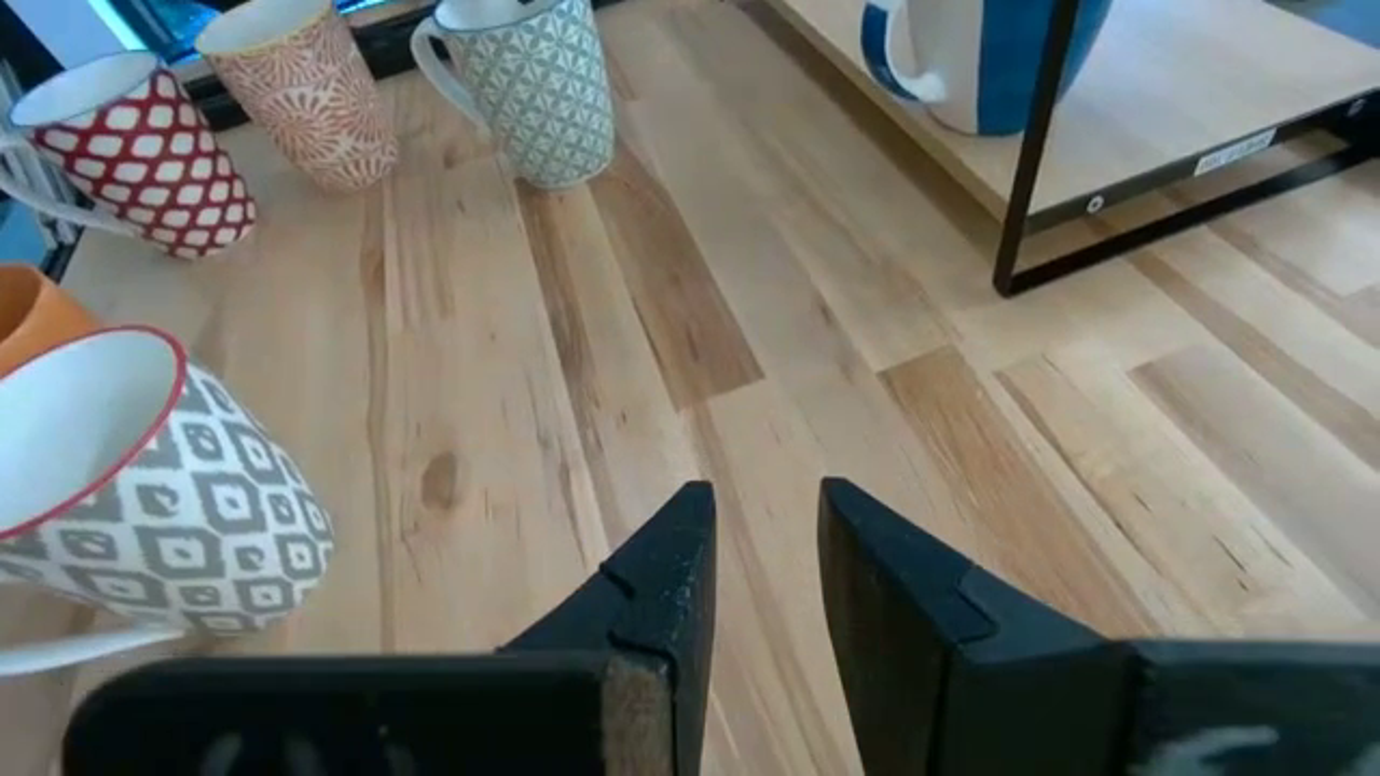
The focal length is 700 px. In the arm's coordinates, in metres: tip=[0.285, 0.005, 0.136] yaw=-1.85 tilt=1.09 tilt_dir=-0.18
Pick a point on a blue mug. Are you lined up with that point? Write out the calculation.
Blue mug: at (975, 35)
Going straight down, the gripper lands at: (826, 753)
Error right in the picture ≈ 0.092 m
Error up in the picture ≈ 0.233 m
Picture right, in the arm's axes = (cos(yaw), sin(yaw)) = (cos(-1.85), sin(-1.85)) = (-0.276, -0.961)
Picture up, in the arm's axes = (-sin(yaw), cos(yaw)) = (0.961, -0.276)
Move = error right · picture right + error up · picture up = 0.092 · (-0.276, -0.961) + 0.233 · (0.961, -0.276) = (0.199, -0.153) m
New position = tip + move = (0.285, 0.005) + (0.199, -0.153) = (0.484, -0.148) m
Distance to move = √(0.199² + (-0.153)²) = 0.251 m
Lined up (within 0.02 m)? 0.251 ≥ 0.02, so no
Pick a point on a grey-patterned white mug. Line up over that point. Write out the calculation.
Grey-patterned white mug: at (164, 520)
Going straight down, the gripper lands at: (826, 753)
Error right in the picture ≈ -0.196 m
Error up in the picture ≈ 0.054 m
Picture right, in the arm's axes = (cos(yaw), sin(yaw)) = (cos(-1.85), sin(-1.85)) = (-0.276, -0.961)
Picture up, in the arm's axes = (-sin(yaw), cos(yaw)) = (0.961, -0.276)
Move = error right · picture right + error up · picture up = -0.196 · (-0.276, -0.961) + 0.054 · (0.961, -0.276) = (0.106, 0.173) m
New position = tip + move = (0.285, 0.005) + (0.106, 0.173) = (0.391, 0.178) m
Distance to move = √(0.106² + 0.173²) = 0.203 m
Lined up before the move (within 0.02 m)? 0.203 ≥ 0.02, so no
